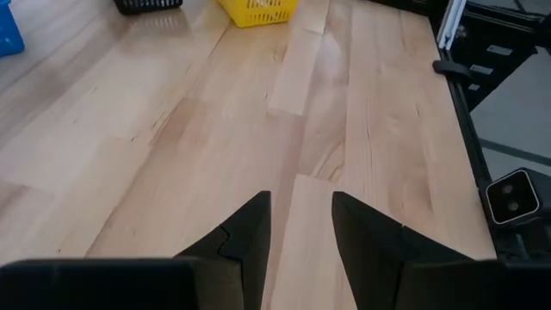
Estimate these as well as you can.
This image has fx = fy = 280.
<question>How far away from the fingertips is the yellow bin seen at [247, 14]?
A) 351 mm
B) 686 mm</question>
<answer>A) 351 mm</answer>
